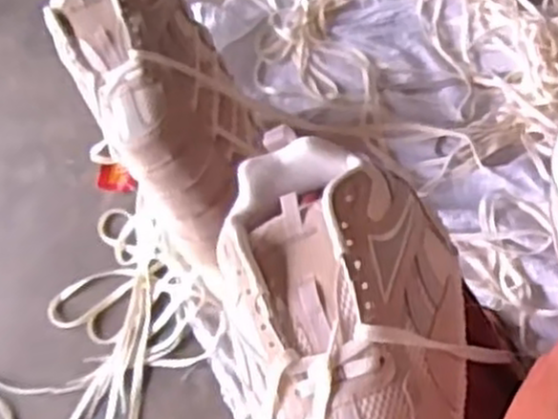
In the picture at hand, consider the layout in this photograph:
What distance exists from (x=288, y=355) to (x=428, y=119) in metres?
0.606

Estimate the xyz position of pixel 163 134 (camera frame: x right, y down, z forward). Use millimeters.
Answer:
(-112, -81, 844)

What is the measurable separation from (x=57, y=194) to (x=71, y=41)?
315 millimetres

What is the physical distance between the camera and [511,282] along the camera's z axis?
90.2 cm

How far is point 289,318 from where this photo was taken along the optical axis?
469mm

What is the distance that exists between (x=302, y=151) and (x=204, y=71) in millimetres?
408

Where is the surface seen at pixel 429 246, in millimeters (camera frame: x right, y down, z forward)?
(97, 23, 481)

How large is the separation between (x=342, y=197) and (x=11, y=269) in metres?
0.768

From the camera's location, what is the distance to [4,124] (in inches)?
46.96

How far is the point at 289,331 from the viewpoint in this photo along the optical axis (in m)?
0.466

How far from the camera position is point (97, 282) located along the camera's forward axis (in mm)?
1061

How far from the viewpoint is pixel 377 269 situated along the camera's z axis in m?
0.454

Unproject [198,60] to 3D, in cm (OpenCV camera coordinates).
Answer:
(-8.4, -16.9, 89.0)

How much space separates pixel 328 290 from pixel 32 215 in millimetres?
762

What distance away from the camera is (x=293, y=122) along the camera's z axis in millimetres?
1021

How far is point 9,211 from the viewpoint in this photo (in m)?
1.159

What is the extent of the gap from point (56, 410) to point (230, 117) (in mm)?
414

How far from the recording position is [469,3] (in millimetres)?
1032
